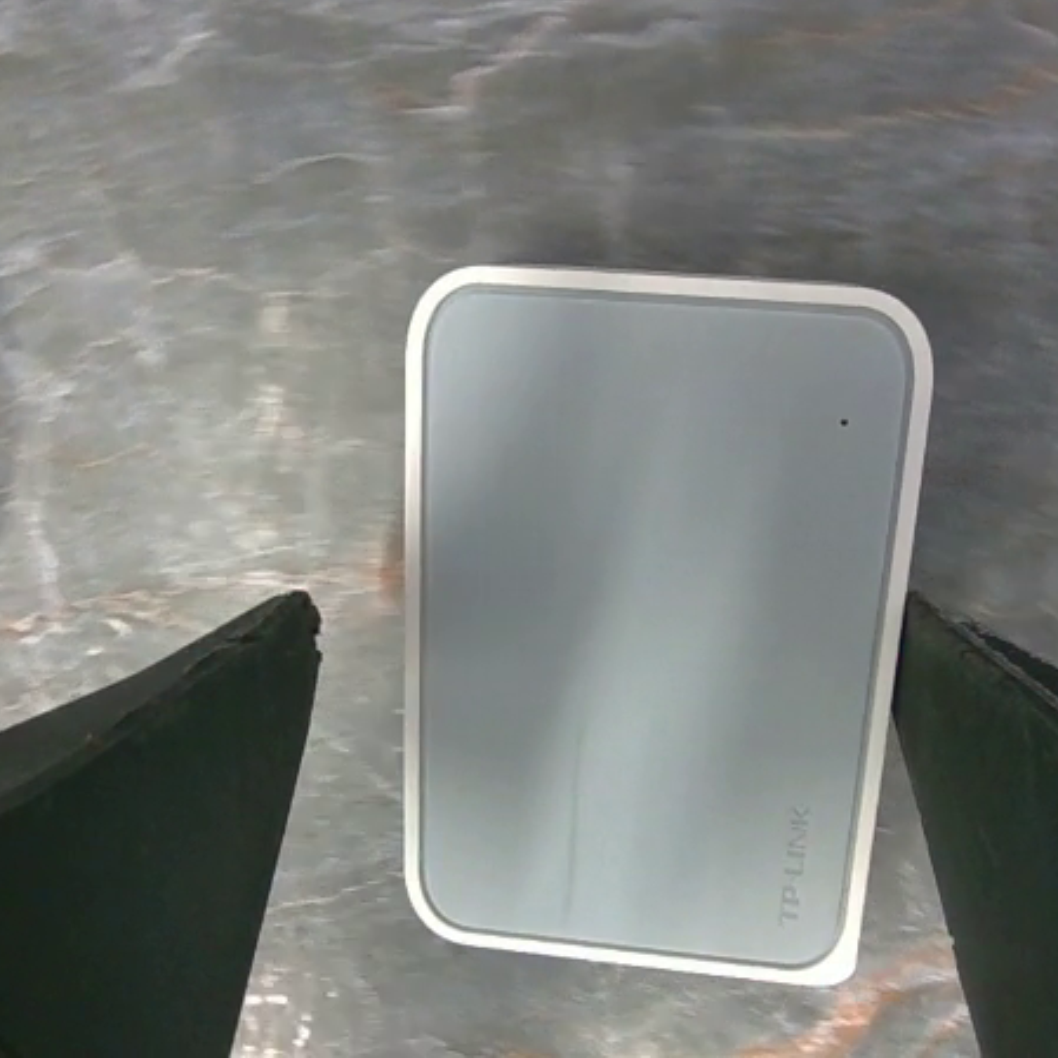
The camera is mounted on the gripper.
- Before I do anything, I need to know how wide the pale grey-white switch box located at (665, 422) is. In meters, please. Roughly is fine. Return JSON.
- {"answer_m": 0.07}
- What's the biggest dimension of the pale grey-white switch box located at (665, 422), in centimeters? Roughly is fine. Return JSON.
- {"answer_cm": 10}
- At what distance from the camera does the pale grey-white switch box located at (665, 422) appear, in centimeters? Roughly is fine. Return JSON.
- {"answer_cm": 14}
